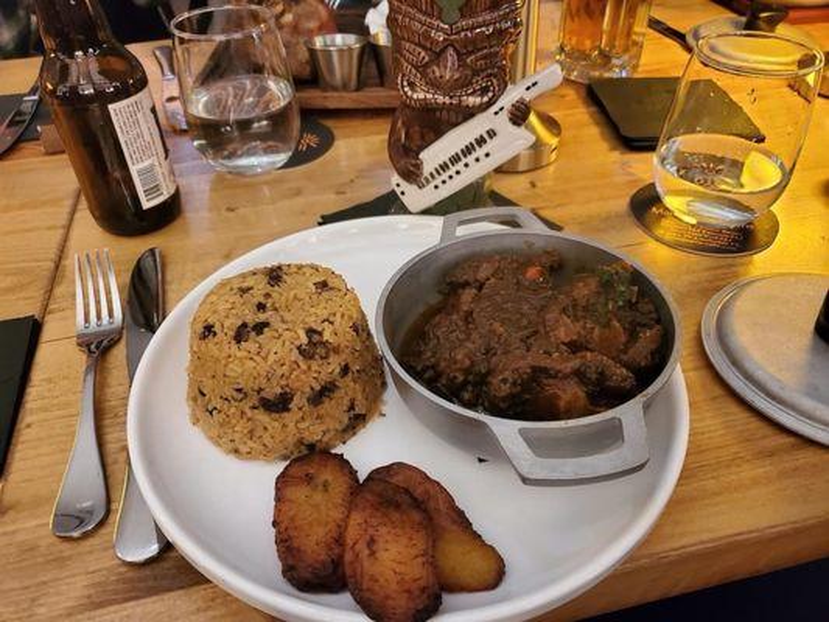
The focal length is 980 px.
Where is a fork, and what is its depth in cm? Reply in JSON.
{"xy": [86, 451], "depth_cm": 53.0}
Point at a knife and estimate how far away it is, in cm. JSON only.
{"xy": [137, 339], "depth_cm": 59.9}
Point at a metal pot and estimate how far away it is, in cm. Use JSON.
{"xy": [523, 437], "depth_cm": 46.5}
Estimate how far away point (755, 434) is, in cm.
54.6
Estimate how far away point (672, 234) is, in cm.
69.3
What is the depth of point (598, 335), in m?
0.523
